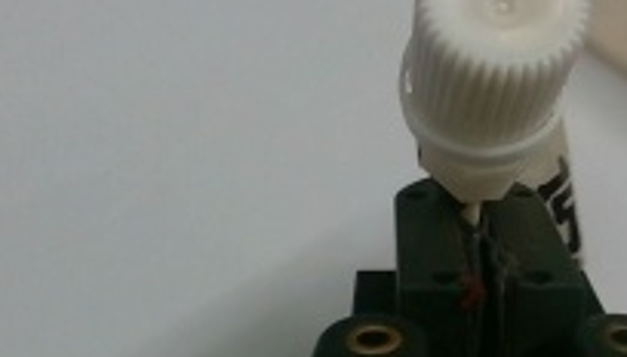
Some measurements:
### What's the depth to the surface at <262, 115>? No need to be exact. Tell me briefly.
Depth: 29cm.

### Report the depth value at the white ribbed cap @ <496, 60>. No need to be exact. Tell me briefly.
Maybe 8cm.

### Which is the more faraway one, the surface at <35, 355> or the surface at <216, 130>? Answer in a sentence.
I think the surface at <216, 130>.

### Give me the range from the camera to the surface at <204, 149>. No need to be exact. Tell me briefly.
Estimated at 27cm.

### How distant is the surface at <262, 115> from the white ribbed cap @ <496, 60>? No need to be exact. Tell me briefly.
Around 21cm, point to point.

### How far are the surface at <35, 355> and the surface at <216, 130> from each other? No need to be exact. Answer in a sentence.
They're about 11cm apart.

